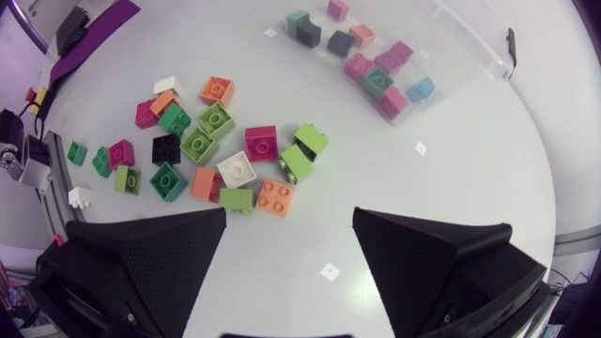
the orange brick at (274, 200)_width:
1 inch
